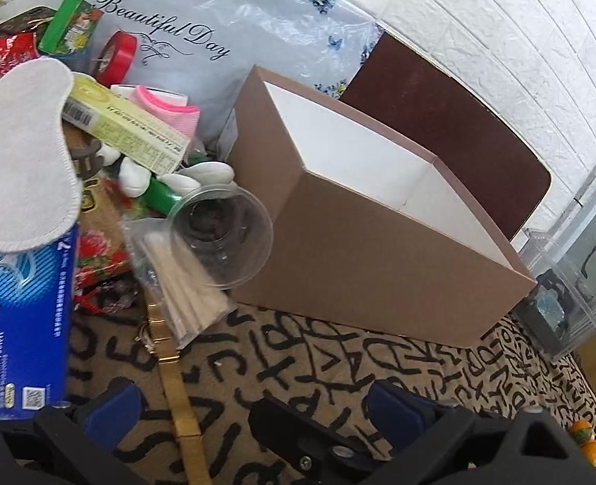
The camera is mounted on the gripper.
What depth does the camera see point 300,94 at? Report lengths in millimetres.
Approx. 451 millimetres.
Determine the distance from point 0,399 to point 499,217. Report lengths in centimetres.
Approx. 77.6 centimetres.
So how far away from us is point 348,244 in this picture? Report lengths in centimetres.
Approx. 26.6 centimetres.
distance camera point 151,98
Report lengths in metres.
Approx. 0.315 metres.
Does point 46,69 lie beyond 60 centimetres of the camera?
Nope.
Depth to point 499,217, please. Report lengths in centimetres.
Approx. 68.6 centimetres.
